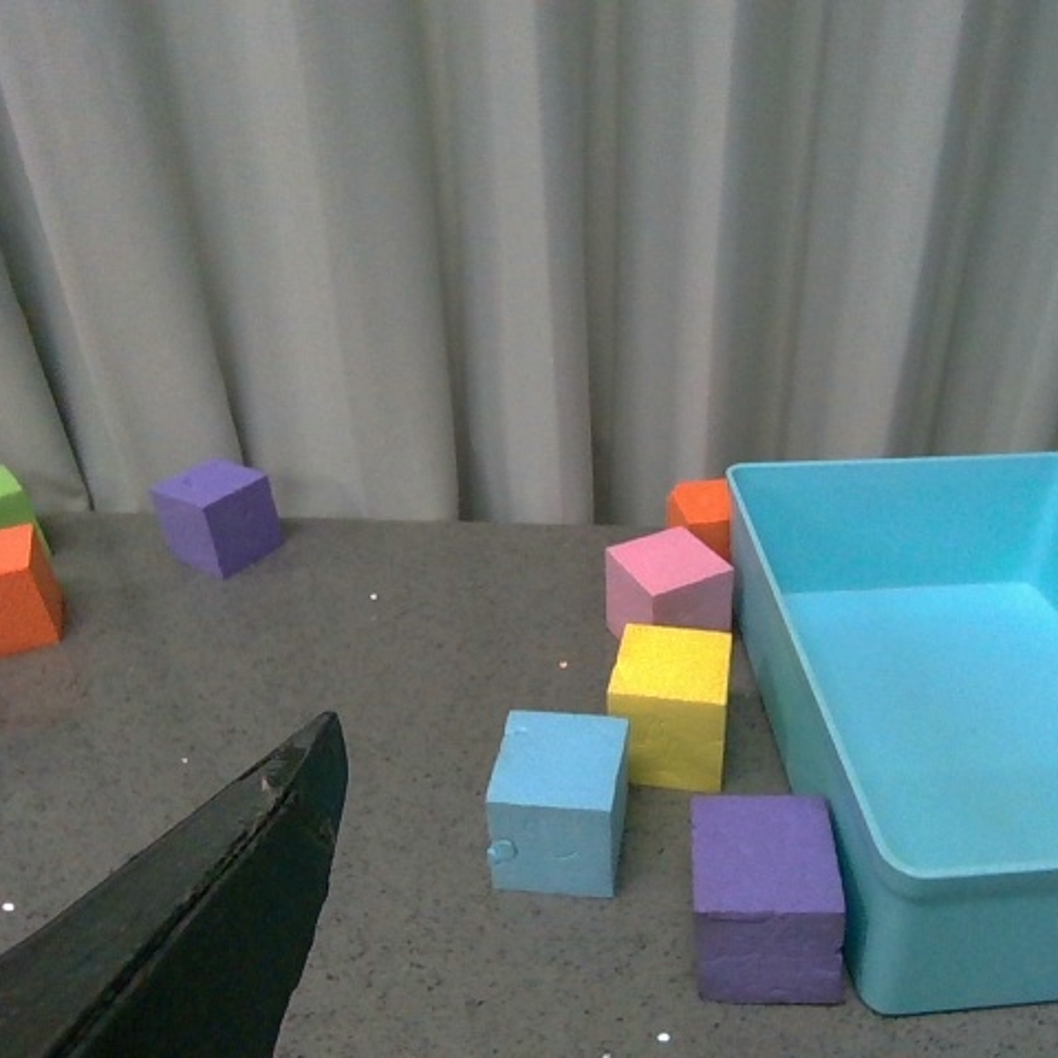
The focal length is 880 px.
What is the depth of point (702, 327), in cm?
64.6
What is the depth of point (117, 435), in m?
0.673
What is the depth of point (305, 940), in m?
0.089
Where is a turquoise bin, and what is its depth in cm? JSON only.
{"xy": [940, 611], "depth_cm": 59.4}
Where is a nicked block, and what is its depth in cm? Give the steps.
Location: (770, 898)
Edge pixels: (766, 797), (771, 1002)
Span in pixels = sqrt((771 - 766)**2 + (1002 - 797)**2) = 205 px
Real span ~ 8.1 cm
Depth = focal length * real span / span in pixels = 880 * 8.1 / 205 = 34.8 cm
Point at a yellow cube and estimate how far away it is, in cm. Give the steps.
Location: (671, 671)
Edge pixels: (662, 784), (673, 626)
Span in pixels = sqrt((673 - 662)**2 + (784 - 626)**2) = 158 px
Real span ~ 8.3 cm
Depth = focal length * real span / span in pixels = 880 * 8.3 / 158 = 46.2 cm
